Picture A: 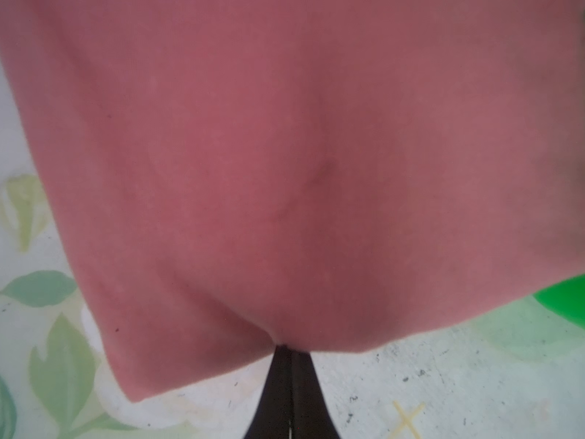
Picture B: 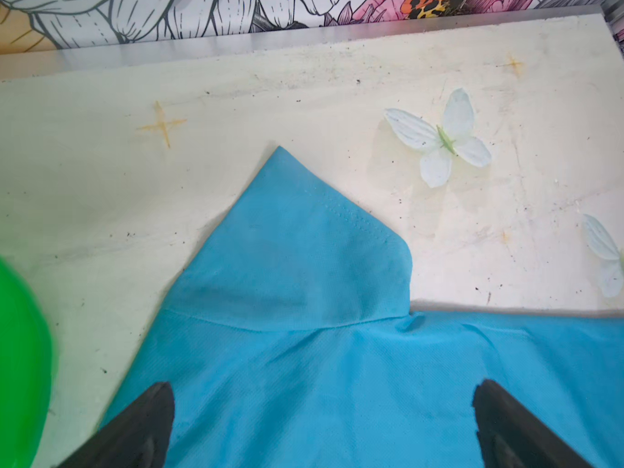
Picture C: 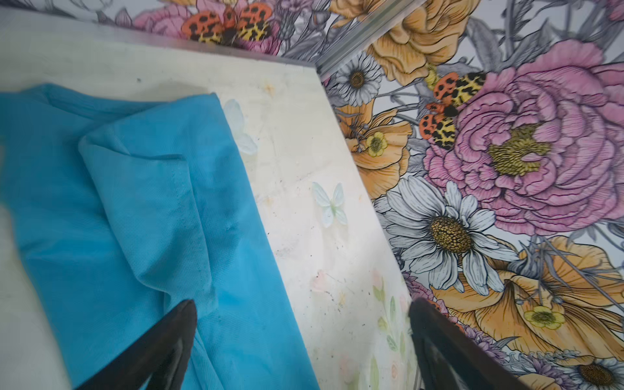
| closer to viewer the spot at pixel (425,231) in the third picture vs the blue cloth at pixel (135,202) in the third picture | the blue cloth at pixel (135,202) in the third picture |
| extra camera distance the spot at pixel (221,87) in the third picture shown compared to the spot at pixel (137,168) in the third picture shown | 11 centimeters |
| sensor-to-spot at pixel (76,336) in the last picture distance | 16 centimeters |
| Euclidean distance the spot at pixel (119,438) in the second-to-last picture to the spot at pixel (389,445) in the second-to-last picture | 21 centimeters |
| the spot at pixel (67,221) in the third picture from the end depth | 11 centimeters |
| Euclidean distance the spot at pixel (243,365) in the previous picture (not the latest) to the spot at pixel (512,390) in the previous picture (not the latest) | 23 centimeters |
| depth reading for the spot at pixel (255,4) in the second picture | 27 centimeters |
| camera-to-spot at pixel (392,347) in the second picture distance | 24 centimeters |
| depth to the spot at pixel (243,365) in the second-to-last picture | 22 centimeters |
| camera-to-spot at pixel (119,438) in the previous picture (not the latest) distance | 8 centimeters |
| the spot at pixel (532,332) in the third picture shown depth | 53 centimeters |
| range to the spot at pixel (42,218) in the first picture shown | 11 centimeters |
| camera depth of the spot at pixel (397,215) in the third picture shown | 63 centimeters |
